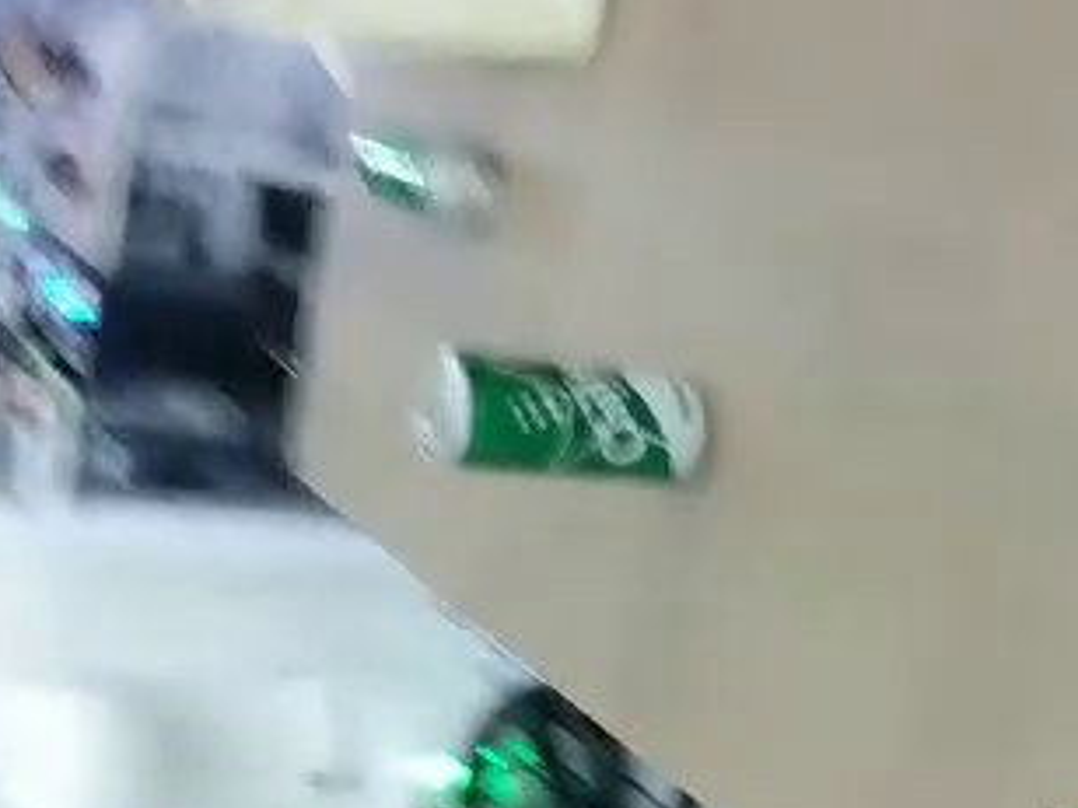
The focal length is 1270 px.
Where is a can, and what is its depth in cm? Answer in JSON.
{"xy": [491, 414], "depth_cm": 54.2}
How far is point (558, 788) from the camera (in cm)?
87.2
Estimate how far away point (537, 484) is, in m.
0.756
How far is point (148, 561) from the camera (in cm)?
191.7
